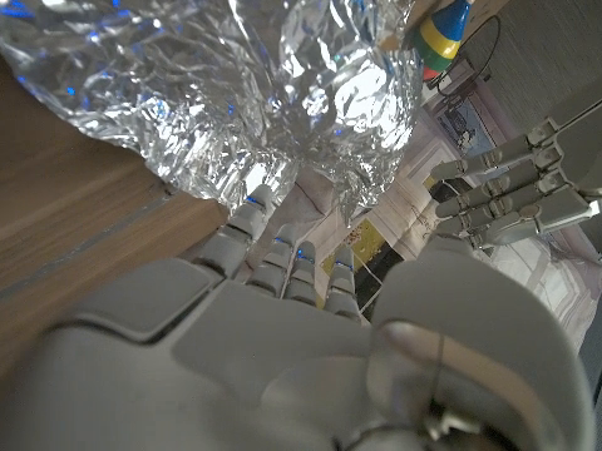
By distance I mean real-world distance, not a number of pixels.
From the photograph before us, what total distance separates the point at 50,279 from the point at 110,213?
0.09m

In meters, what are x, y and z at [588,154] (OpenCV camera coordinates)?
(0.224, -0.051, 0.202)

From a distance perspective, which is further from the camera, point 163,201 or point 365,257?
point 365,257

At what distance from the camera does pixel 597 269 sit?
799 mm

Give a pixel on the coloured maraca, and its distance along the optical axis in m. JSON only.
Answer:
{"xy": [445, 29], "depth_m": 0.310}

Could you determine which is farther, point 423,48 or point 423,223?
point 423,223

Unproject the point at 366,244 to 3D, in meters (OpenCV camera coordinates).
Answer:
(0.147, 0.040, 0.601)

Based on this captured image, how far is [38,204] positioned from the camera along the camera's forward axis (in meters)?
0.16

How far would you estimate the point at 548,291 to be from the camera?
0.71m

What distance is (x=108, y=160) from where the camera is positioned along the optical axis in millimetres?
170

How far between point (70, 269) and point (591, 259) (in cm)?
121.0

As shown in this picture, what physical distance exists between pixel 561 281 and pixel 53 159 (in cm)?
106.0

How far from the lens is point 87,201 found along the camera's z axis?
0.19m

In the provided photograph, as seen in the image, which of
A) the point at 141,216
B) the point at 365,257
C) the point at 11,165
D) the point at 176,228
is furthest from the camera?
the point at 365,257

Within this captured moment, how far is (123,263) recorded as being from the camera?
0.35m

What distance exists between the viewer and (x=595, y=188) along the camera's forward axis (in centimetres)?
18.9

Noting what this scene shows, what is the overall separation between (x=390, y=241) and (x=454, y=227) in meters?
0.34

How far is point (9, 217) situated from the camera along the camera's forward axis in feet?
0.51

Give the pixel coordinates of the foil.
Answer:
(228, 87)
